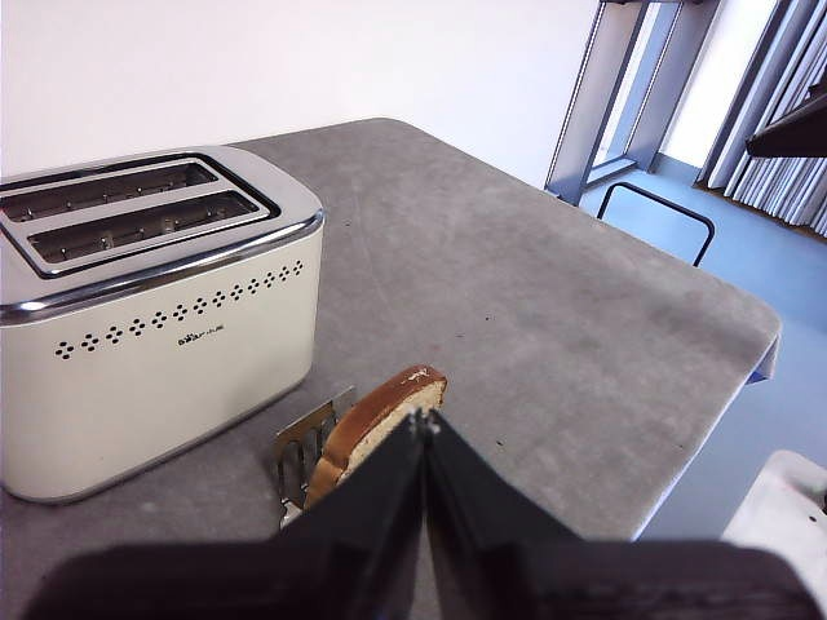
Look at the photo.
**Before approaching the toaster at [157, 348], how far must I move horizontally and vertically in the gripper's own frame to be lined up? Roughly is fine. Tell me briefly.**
It's 17 centimetres left and 8 centimetres down.

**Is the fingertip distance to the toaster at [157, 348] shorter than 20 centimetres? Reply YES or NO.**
NO

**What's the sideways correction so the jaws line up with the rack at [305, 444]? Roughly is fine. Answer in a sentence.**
Seen from the wrist camera, the rack at [305, 444] is offset from the fingertips by 10 centimetres left.

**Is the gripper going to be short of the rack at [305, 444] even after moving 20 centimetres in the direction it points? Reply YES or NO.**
YES

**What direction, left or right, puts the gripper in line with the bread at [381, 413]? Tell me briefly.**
The bread at [381, 413] lies to the gripper's left.

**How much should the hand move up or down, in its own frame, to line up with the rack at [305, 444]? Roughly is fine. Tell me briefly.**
It's 20 centimetres down.

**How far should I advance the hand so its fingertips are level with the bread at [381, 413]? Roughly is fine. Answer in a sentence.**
The bread at [381, 413] lies ahead of the gripper tips, along the gripper axis, by 18 centimetres.

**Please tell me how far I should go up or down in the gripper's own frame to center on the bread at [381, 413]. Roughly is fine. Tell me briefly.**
You'd move 10 centimetres down.

